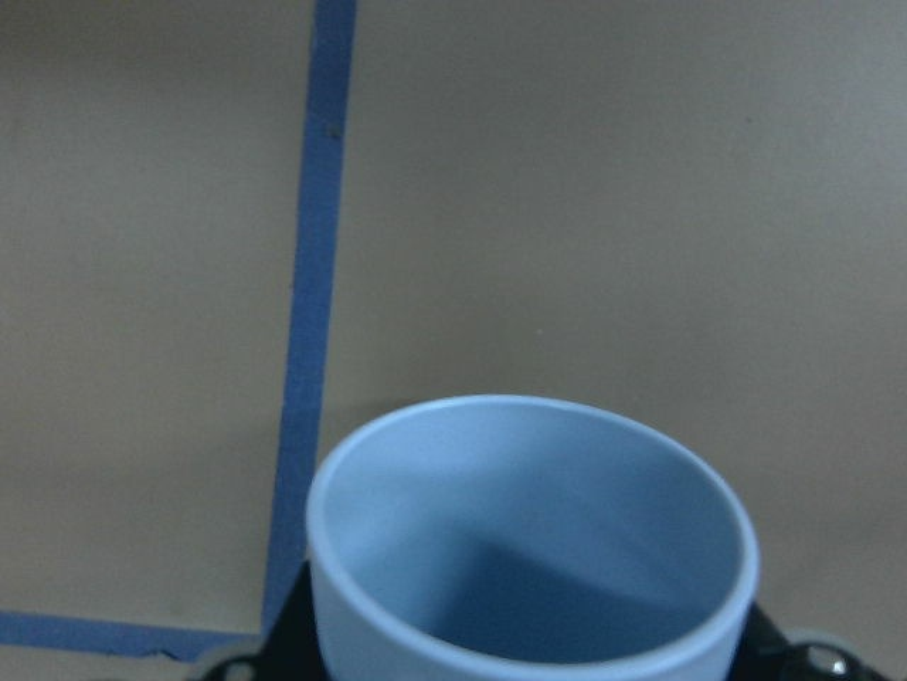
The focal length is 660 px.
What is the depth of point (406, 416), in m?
0.159
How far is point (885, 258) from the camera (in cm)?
18.2
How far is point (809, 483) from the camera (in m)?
0.190
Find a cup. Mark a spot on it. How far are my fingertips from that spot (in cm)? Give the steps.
Where the fingertips would meet: pixel (505, 580), depth: about 16.0 cm
Cup: pixel (502, 538), depth: about 15.8 cm
Forward = object depth - fingertip depth = 15.8 - 16.0 = -0.2 cm
Right of the fingertips: about -0.1 cm
Down from the fingertips: about -1.1 cm
Straight-line distance = sqrt(forward^2 + right^2 + down^2) = sqrt((-0.2)^2 + (-0.1)^2 + (-1.1)^2) = 1.1 cm
